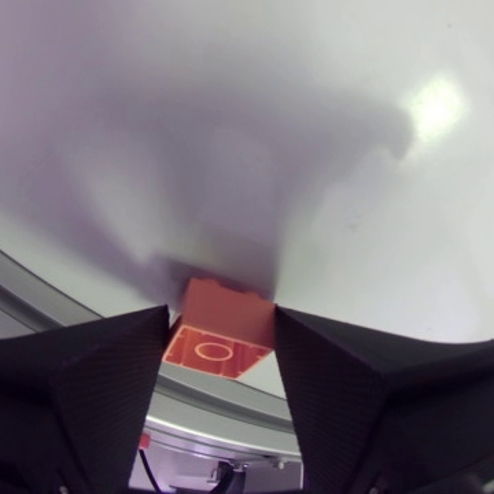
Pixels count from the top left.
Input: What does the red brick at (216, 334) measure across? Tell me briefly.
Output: 37 mm, roughly.
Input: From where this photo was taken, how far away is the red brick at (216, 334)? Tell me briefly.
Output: Somewhere near 112 mm.
